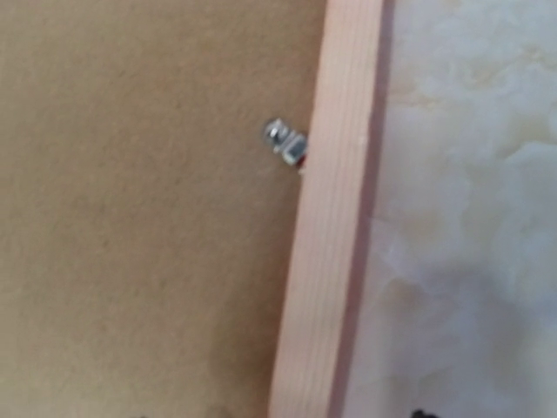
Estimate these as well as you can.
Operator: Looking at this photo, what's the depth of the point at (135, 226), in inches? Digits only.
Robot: 5.2
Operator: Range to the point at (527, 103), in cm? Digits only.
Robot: 12.5
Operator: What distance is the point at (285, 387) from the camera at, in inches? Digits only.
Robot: 4.6
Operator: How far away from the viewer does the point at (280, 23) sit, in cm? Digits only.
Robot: 13.7
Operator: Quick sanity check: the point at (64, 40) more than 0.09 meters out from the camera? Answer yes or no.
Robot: yes
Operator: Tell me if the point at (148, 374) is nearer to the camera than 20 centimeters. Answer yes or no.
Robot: yes
